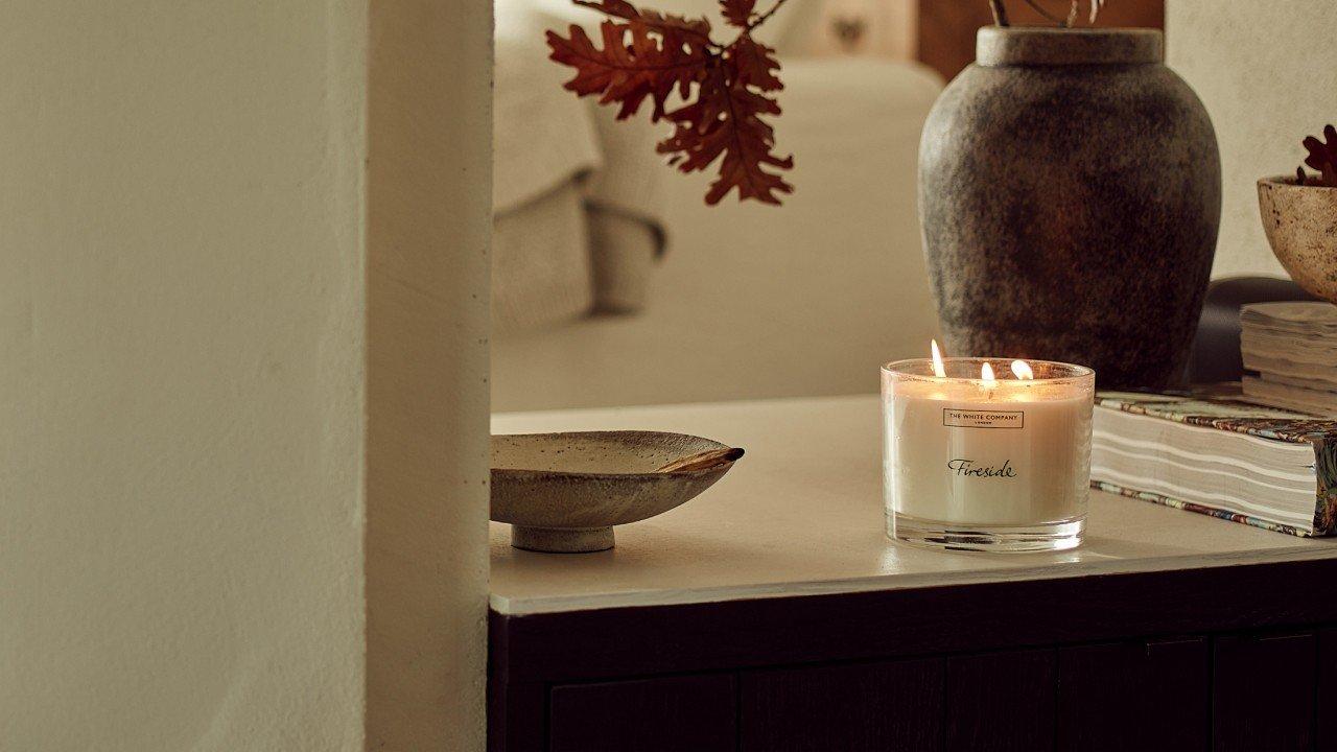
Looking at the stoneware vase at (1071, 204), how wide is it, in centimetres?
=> About 24.6 cm.
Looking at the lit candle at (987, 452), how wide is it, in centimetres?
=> About 14.4 cm.
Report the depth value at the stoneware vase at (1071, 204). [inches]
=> 82.0 in or so.
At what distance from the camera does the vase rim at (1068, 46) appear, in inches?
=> Looks like 83.1 in.
